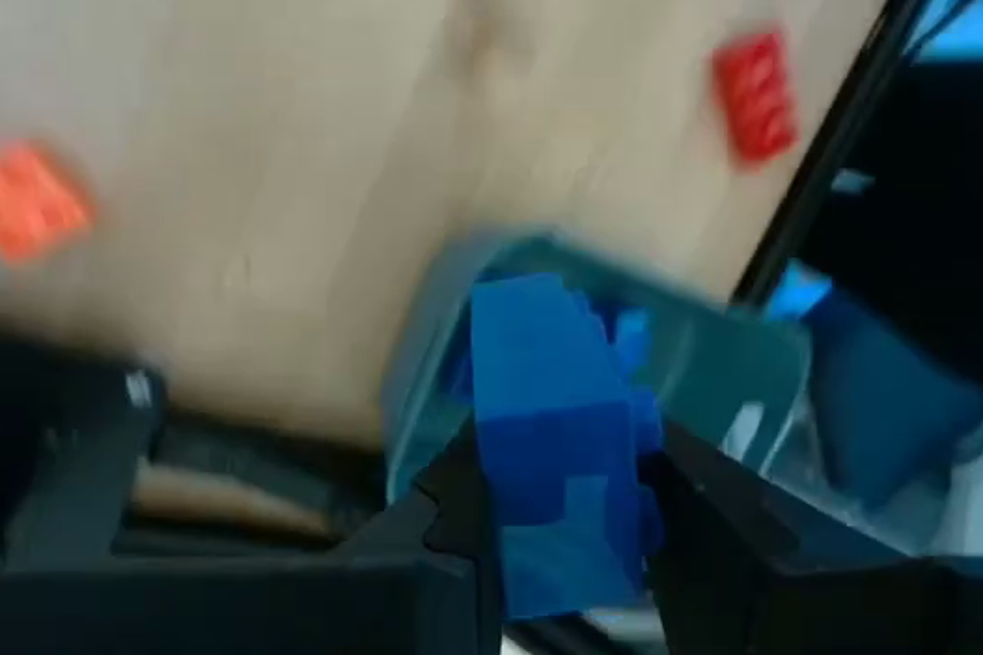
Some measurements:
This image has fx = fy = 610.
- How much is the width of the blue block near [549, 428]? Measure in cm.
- 2 cm
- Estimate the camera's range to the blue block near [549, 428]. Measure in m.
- 0.08 m
